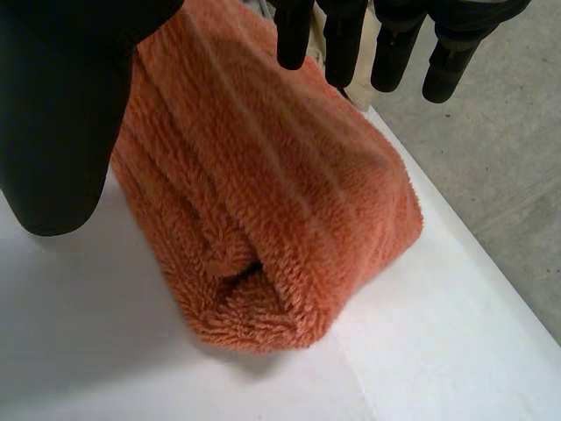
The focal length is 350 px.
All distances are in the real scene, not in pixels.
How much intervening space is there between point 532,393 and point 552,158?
0.422 meters

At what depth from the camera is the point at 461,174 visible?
0.641 m

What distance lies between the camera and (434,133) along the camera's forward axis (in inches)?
26.95

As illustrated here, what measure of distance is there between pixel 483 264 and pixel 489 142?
0.803 feet

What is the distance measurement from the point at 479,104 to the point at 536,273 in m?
0.311

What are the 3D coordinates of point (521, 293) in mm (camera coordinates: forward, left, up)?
(555, -395, -139)

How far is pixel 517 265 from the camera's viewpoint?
1.849ft

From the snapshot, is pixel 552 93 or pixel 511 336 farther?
pixel 552 93

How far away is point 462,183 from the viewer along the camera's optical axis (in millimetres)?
637

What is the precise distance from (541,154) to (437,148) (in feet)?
0.549

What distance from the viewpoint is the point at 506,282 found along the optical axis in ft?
1.771

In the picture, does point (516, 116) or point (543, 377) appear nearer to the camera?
point (543, 377)

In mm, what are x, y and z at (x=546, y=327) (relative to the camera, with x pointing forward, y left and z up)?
(528, -416, -185)

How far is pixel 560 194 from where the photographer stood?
539 millimetres

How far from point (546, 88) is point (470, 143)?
5.42 inches

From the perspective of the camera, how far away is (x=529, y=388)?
289mm

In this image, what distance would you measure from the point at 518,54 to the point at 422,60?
175 millimetres

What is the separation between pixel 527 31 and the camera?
599 mm

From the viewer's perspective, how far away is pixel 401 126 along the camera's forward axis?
2.410ft

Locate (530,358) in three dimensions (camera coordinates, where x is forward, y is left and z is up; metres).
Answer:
(0.352, -0.260, -0.155)

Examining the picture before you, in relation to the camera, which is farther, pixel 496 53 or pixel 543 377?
pixel 496 53
